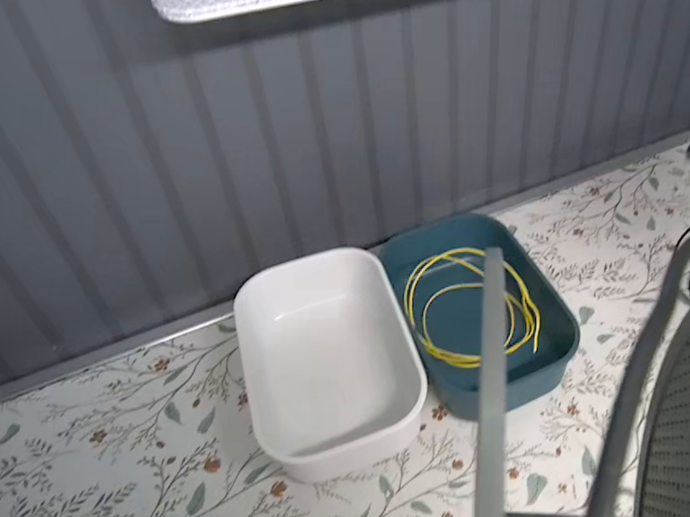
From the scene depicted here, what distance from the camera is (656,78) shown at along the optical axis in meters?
0.850

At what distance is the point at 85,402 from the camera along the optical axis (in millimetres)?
709

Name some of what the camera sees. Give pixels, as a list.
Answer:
- black cable (632, 378)

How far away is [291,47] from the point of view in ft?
2.158

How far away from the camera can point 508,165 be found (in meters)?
0.854

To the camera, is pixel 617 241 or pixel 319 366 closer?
pixel 319 366

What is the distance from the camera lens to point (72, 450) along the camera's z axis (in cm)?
67.0

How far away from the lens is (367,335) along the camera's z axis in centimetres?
70.0

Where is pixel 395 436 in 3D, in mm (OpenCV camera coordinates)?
(49, 155, 549)

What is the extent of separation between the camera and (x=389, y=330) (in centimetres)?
67.0

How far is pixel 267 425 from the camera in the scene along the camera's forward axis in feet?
1.988

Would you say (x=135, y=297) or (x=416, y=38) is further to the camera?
(x=135, y=297)

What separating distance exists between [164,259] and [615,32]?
63.1 cm

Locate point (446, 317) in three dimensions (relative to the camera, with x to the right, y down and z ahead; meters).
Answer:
(0.124, 0.067, 0.706)

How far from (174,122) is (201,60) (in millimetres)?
67

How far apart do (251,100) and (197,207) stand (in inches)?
5.16

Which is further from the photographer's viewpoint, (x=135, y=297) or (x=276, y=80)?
(x=135, y=297)

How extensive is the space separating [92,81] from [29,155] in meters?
0.089
